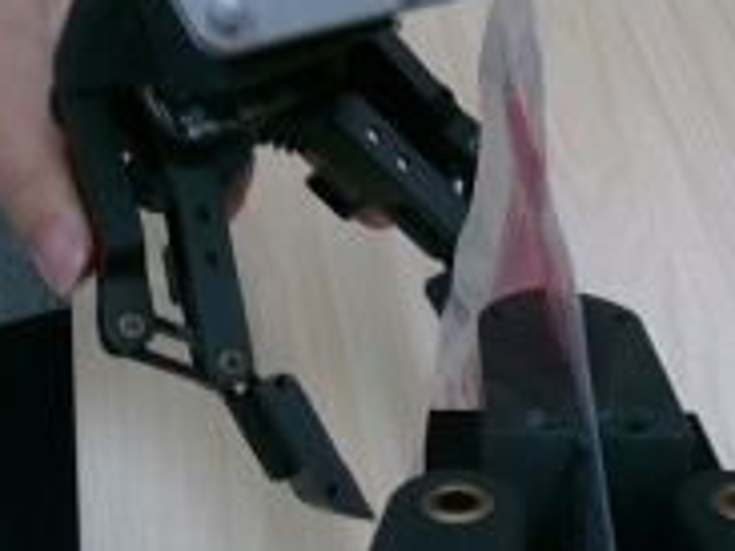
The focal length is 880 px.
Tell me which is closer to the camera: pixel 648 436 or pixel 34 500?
pixel 648 436

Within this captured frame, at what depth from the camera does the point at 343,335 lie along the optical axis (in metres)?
0.367

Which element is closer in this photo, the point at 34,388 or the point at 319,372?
the point at 319,372

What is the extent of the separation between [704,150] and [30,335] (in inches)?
13.72

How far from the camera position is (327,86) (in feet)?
0.697

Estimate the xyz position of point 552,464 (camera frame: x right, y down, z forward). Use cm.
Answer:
(1.7, 1.8, 7.9)

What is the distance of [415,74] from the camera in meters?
0.224

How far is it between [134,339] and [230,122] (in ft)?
0.172

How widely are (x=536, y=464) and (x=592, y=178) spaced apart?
0.346 metres

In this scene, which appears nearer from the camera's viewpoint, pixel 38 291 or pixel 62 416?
pixel 62 416

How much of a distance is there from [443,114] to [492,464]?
0.159m

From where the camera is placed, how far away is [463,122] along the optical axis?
23.1cm

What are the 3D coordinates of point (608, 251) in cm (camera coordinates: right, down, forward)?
(10.9, -1.1, 38.5)

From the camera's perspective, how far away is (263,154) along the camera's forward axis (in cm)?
41.7

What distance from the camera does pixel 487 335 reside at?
10.0cm

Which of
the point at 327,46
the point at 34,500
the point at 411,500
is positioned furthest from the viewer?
the point at 34,500

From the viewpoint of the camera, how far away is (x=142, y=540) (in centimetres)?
32.4

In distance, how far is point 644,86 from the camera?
437 mm

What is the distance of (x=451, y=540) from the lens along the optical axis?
0.219 ft

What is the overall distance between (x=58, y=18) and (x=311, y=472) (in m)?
0.121

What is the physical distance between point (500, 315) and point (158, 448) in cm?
26.2

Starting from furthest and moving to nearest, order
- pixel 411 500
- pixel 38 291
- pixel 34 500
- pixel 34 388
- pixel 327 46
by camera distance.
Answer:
pixel 38 291 > pixel 34 388 > pixel 34 500 > pixel 327 46 > pixel 411 500

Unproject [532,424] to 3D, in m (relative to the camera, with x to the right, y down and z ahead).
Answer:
(0.016, 0.014, 0.081)
